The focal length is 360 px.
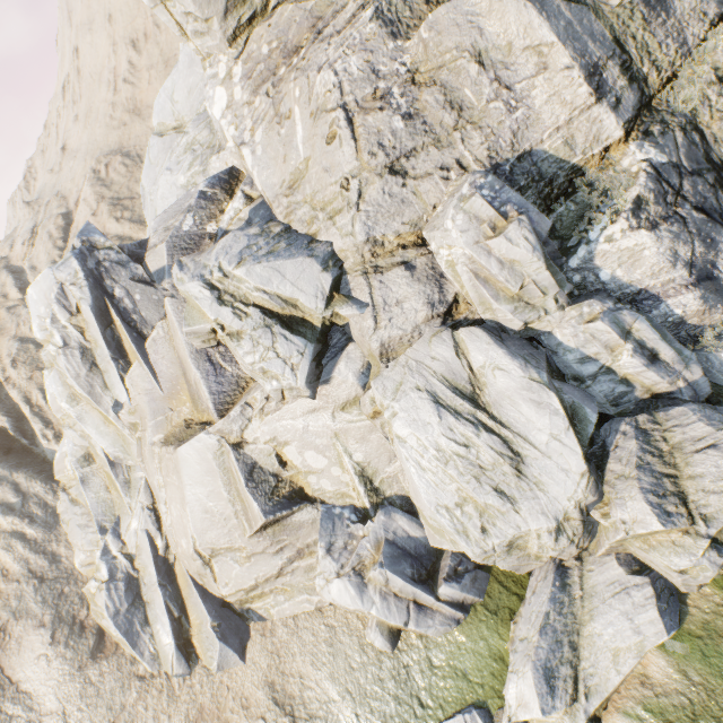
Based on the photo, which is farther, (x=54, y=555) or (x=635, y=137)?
(x=54, y=555)

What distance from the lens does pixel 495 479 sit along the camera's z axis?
9.26m

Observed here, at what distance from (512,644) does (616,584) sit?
307 centimetres

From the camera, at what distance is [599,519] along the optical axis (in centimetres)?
851

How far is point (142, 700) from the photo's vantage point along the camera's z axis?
1320 cm

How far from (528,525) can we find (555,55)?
11608 millimetres

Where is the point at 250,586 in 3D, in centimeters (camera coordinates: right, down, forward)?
(-403, 816, 1309)

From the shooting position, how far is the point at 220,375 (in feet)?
42.7

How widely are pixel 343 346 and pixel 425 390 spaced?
3058mm

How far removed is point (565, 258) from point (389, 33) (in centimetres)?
800

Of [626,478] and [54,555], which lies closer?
[626,478]

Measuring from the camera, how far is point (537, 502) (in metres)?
8.89

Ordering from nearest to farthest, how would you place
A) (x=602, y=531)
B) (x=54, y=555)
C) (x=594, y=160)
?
(x=602, y=531) < (x=594, y=160) < (x=54, y=555)

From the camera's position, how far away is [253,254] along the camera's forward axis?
11.4 m

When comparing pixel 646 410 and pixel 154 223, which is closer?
pixel 646 410

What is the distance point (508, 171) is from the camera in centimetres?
991

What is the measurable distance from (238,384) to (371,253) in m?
6.49

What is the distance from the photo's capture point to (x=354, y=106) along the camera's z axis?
1047 centimetres

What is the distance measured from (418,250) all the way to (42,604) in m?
21.7

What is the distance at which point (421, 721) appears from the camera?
9891mm

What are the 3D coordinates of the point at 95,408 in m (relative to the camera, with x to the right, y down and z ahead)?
(-11.46, 2.02, 15.57)

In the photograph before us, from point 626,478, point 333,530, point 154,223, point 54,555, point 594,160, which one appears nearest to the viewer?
point 626,478

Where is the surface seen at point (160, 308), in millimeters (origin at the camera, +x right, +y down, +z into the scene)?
(-7584, -1987, 13672)
